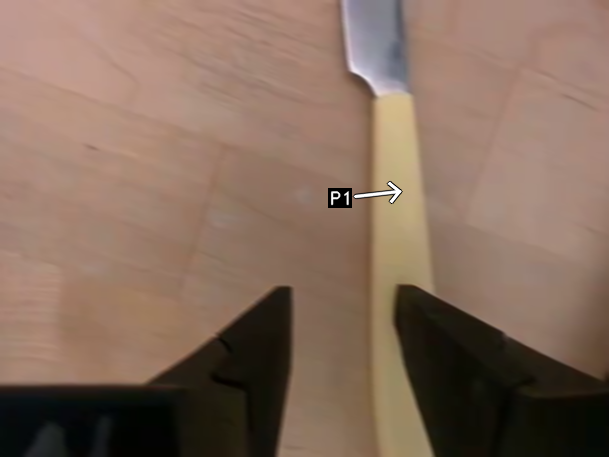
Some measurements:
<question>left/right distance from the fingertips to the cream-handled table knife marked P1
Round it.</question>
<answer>In the left-right direction, the cream-handled table knife marked P1 is displaced from the claw by 2 centimetres right.</answer>
